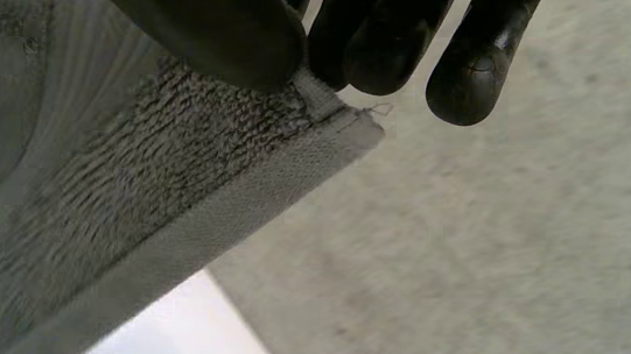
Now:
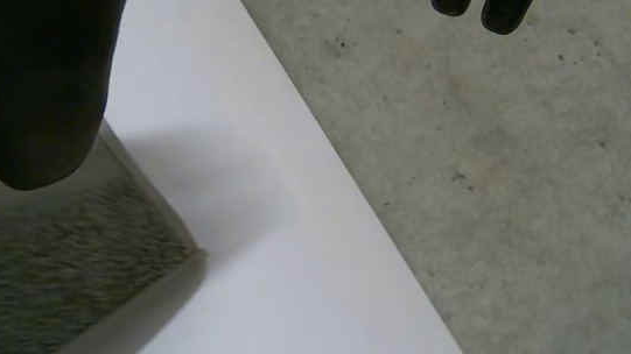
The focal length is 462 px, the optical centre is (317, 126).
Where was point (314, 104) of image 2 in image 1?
[224, 283]
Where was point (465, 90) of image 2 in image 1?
[335, 263]
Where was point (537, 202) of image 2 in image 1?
[400, 345]
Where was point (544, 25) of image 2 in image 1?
[381, 210]
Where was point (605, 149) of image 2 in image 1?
[439, 299]
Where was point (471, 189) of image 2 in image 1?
[352, 340]
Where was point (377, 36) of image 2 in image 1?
[266, 227]
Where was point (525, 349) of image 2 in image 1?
out of view
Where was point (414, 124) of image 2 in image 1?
[302, 292]
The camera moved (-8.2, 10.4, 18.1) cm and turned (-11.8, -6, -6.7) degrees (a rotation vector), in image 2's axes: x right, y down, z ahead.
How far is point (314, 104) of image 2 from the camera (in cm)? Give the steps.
In image 1: (224, 283)
Lens distortion: small
Corrected for the turn = (224, 283) rotated by (11.8, 6, 6.7) degrees = (265, 173)
Parallax in y = 173 - 104 = 69 px
Pixels from centre = 173 - 126 = 47 px
Depth = (focal length * move down - pixels from centre * move ahead) / parallax = (462 * 10.4 - 47 * 18.1) / 69 = (4804.8 - 850.7) / 69 = 3954.1 / 69 = 57.3 cm
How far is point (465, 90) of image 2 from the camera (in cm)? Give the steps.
In image 1: (335, 263)
Lens distortion: small
Corrected for the turn = (335, 263) rotated by (11.8, 6, 6.7) degrees = (372, 169)
Parallax in x = 372 - 465 = -93 px
Pixels from centre = 372 - 317 = 55 px
Depth = (focal length * move right - pixels from centre * move ahead) / parallax = (462 * (-8.2) - 55 * 18.1) / (-93) = (-3788.4 - 995.5) / (-93) = -4783.9 / (-93) = 51.4 cm
